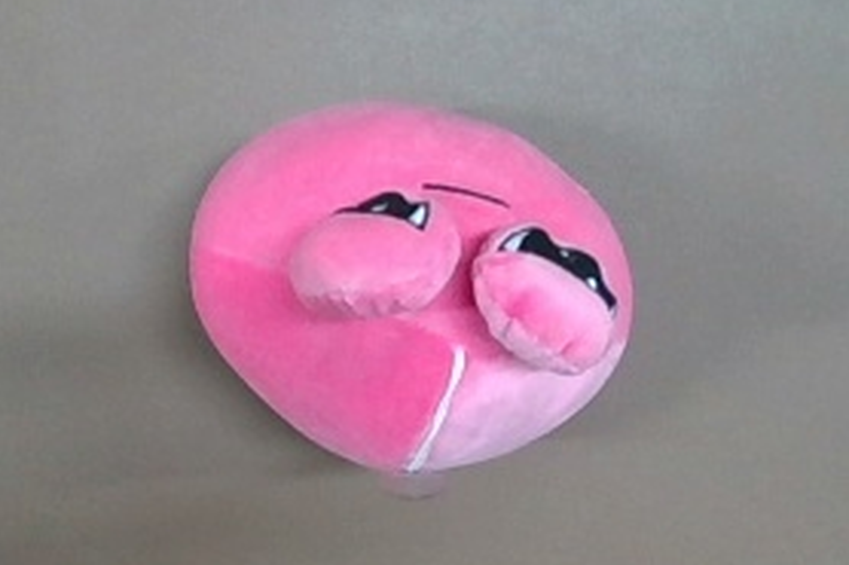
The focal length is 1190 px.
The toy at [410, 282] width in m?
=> 0.170 m
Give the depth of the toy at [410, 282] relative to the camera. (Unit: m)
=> 0.384 m
